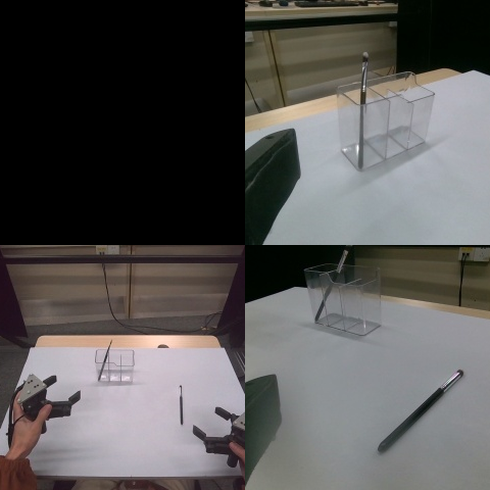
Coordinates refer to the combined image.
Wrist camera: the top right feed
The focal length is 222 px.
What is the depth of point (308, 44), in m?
1.438
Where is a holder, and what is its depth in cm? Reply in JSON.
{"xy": [387, 120], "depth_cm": 27.7}
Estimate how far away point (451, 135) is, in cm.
37.8
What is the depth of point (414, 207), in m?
0.253
